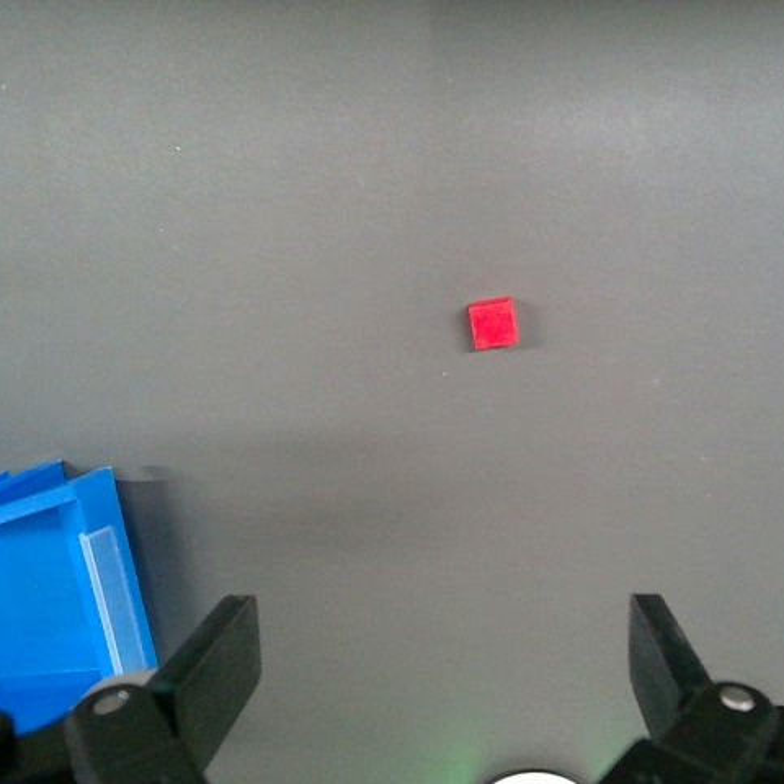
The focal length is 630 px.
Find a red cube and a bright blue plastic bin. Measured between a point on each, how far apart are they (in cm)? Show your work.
Red cube: at (492, 317), depth: about 52.7 cm
Bright blue plastic bin: at (46, 613), depth: about 61.5 cm
Gap across the image: about 51.7 cm
Depth gap = 61.5 - 52.7 = 8.8 cm
Distance = sqrt(gap across the image^2 + depth gap^2) = sqrt(51.7^2 + 8.8^2) = 52.4 cm
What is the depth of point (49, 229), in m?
0.544
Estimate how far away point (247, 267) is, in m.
0.549
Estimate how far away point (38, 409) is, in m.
0.582
